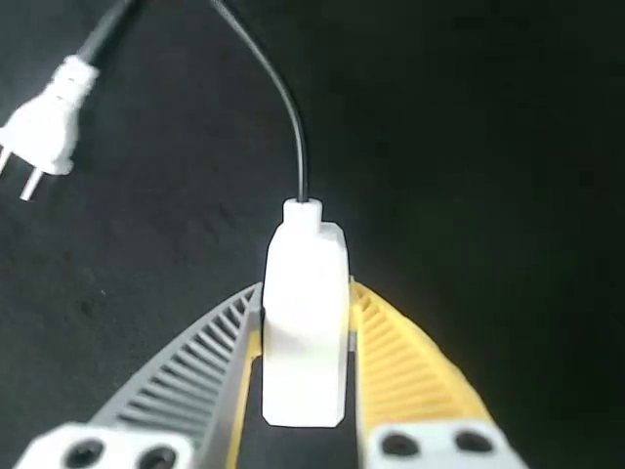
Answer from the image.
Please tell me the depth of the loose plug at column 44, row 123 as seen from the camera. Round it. 6 inches
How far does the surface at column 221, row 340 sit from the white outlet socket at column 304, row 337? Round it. 1 inch
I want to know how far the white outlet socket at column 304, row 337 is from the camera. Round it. 5 inches
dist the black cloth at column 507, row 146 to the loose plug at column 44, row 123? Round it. 6 inches
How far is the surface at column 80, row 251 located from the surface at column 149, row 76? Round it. 3 inches
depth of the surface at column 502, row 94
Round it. 6 inches
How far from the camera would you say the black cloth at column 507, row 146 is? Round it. 6 inches
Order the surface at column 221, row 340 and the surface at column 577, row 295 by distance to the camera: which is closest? The surface at column 221, row 340
